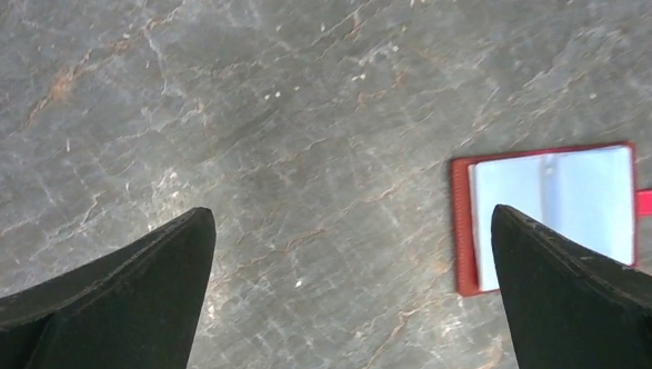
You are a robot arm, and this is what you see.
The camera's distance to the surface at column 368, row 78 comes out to 33.6 centimeters.
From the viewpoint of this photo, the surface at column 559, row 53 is 35.5 centimeters away.
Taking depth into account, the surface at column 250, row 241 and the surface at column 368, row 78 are 14.0 centimeters apart.
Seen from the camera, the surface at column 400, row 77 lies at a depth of 33.9 centimeters.
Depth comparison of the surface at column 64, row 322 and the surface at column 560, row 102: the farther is the surface at column 560, row 102.
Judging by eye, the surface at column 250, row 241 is 33.6 centimeters from the camera.
